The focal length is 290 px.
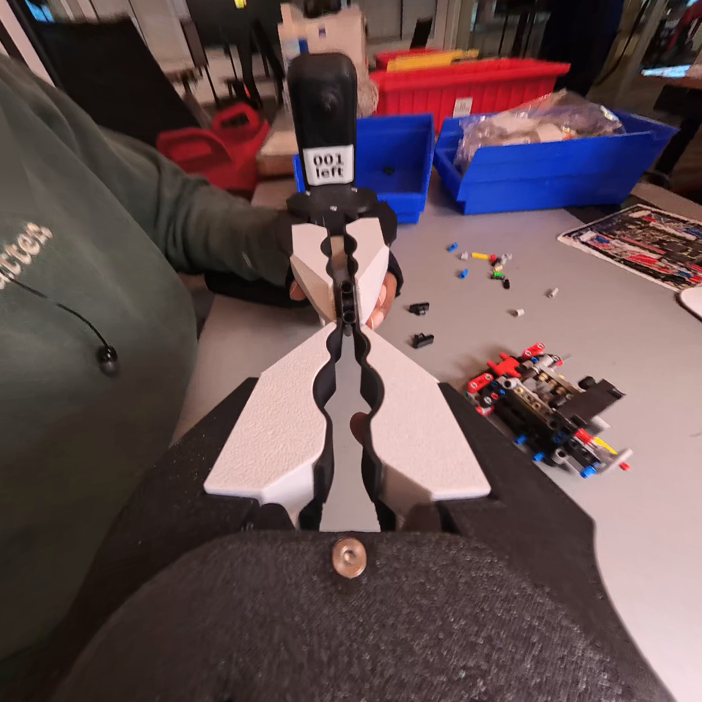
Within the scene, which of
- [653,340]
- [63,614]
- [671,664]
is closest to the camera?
[671,664]

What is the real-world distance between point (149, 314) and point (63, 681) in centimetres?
29.0

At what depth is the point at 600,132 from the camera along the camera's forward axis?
45.1 cm

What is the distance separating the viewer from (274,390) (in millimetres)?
91

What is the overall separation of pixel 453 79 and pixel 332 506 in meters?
0.84

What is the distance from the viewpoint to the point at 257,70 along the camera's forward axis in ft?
11.85

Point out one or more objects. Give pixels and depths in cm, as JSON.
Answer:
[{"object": "lego model", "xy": [547, 410], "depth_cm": 21.4}]

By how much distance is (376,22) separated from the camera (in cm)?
461.4

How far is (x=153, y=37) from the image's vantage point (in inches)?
155.15

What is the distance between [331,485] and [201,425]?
0.16 metres

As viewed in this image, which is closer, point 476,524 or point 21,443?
point 476,524

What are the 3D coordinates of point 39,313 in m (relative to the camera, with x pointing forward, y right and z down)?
(0.193, -0.205, -0.025)

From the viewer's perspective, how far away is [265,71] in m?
3.59

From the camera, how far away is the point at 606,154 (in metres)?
0.43

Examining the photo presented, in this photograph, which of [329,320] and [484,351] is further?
[484,351]

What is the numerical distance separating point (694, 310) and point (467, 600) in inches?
17.52

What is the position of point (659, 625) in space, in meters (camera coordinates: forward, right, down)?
(0.160, 0.168, 0.149)

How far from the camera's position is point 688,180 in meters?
2.18
